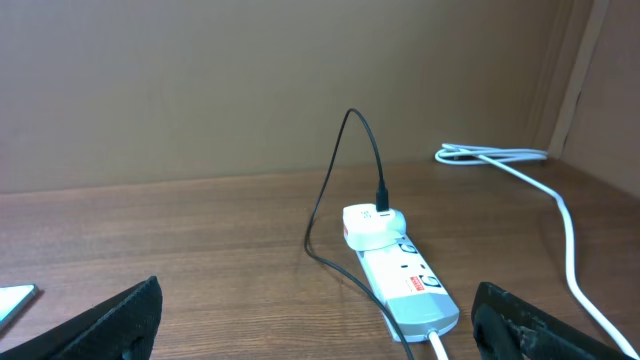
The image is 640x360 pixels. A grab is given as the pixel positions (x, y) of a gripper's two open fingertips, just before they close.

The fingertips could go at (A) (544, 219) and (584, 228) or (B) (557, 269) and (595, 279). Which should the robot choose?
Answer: A

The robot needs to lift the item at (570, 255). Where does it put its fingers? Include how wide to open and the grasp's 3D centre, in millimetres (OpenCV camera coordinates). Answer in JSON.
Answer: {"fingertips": [[552, 227], [578, 233]], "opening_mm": 28, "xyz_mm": [327, 68, 423]}

